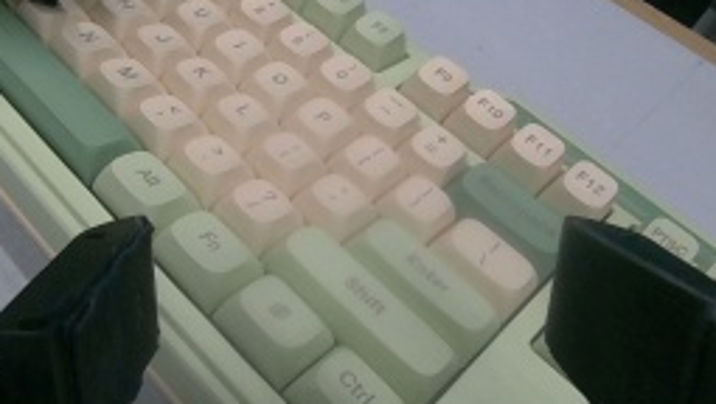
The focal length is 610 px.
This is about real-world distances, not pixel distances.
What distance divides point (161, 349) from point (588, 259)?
90 millimetres

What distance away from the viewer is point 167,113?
0.161m

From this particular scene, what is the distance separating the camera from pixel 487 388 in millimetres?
141

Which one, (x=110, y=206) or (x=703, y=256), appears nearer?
(x=110, y=206)

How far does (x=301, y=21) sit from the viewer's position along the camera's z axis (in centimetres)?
20.3

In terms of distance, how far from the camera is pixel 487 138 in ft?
0.635

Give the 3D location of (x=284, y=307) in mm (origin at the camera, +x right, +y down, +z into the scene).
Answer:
(-16, 23, 133)

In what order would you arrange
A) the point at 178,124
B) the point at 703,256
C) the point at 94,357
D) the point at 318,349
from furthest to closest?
the point at 703,256
the point at 178,124
the point at 318,349
the point at 94,357

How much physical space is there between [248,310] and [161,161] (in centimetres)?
5.2

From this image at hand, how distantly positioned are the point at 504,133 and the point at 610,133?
0.121m

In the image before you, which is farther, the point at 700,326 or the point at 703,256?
the point at 703,256

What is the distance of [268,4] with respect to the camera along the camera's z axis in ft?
0.674

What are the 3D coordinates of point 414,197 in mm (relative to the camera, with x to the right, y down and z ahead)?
(15, -1, 168)

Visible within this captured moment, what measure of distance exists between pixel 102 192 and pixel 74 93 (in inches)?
1.24

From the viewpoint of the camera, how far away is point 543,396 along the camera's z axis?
0.144 meters

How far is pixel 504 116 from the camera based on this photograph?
196mm

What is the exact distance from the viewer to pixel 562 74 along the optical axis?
31.9 centimetres

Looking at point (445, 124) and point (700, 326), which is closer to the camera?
point (700, 326)

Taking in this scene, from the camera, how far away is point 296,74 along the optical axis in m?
0.188

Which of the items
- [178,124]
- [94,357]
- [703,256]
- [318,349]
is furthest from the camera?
[703,256]

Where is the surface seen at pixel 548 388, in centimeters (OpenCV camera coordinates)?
(4.5, 4.4, 14.6)

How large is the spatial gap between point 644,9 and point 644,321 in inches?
17.56

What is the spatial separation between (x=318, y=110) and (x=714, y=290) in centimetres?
12.3
